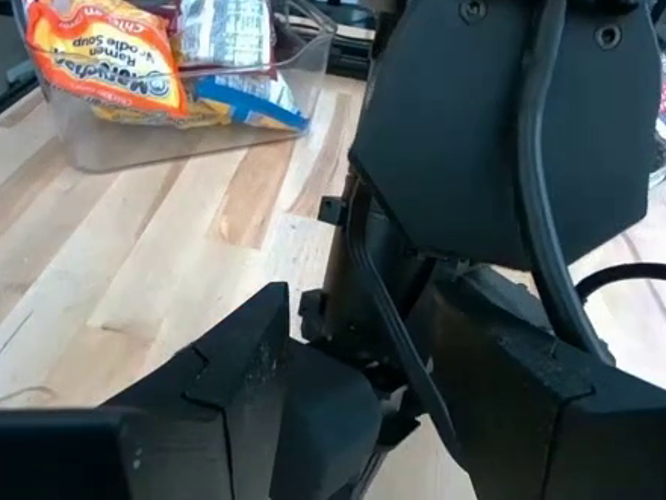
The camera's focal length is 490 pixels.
<question>To get the tool pointing straight at the orange packet near (97, 38), which way do I go and by how much (cm)?</question>
<answer>18.7cm to the left; 5.8cm up</answer>
<question>What's the range from the camera to the orange packet near (97, 38) (cm)?</question>
<answer>38.2cm</answer>
